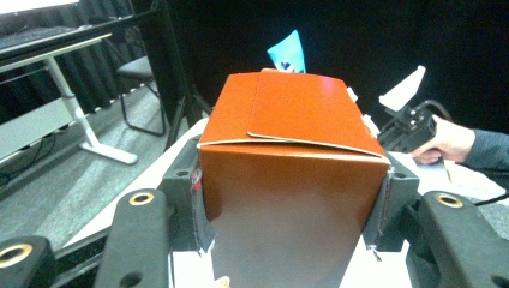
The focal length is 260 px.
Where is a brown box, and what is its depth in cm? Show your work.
Location: (294, 161)
Opposite edges: (203, 179), (382, 179)
Span in pixels = 382 - 203 = 179 px
Actual span ≈ 5.3 cm
Depth = focal length × actual span / span in pixels = 260 × 5.3 / 179 = 7.7 cm
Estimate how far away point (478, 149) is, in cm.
42.5
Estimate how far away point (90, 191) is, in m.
1.431
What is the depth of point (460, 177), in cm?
48.3
